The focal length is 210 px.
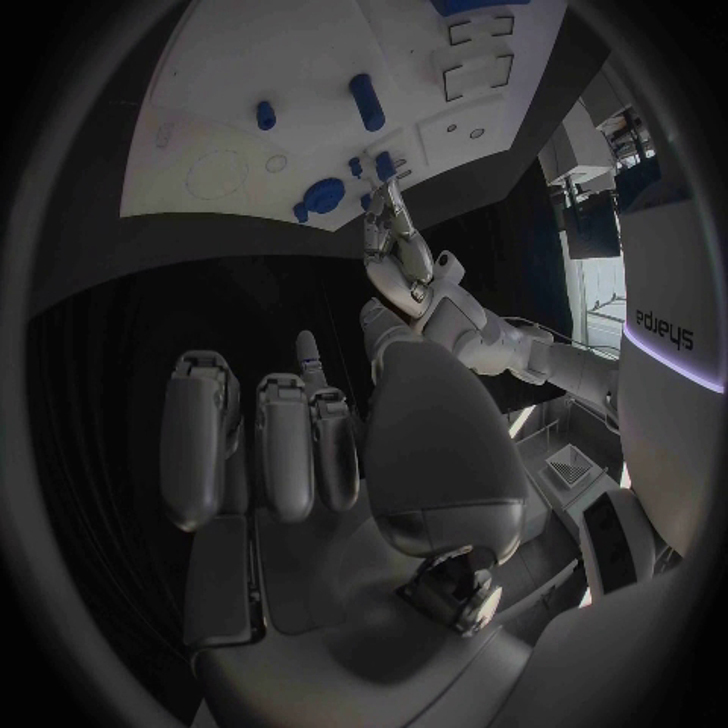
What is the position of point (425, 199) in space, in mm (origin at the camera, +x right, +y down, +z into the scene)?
(155, -313, 408)

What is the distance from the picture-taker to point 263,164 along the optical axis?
15.5 cm

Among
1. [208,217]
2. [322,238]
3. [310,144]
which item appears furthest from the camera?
[322,238]

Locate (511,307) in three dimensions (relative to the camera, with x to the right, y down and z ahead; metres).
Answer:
(0.888, -0.266, 0.977)

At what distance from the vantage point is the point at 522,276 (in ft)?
3.02

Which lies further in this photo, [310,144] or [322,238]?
[322,238]

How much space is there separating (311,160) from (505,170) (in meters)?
0.44

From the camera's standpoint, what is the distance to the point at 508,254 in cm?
90.6

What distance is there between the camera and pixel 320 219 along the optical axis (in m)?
0.33

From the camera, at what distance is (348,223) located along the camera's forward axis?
416mm

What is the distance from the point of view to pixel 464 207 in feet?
1.75

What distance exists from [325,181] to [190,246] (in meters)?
0.20

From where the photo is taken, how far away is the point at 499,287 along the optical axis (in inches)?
38.26

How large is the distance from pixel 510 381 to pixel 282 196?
4.763 ft

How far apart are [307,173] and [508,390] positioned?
146.5 cm

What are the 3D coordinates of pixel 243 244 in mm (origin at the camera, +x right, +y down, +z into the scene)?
(-202, -165, 295)

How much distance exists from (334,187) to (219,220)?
0.520 feet

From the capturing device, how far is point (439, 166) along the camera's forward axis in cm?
26.5

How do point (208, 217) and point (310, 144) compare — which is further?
point (208, 217)

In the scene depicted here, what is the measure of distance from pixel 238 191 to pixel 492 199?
2.331 ft

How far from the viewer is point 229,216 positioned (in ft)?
0.67

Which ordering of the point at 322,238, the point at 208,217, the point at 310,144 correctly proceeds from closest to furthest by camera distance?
1. the point at 310,144
2. the point at 208,217
3. the point at 322,238
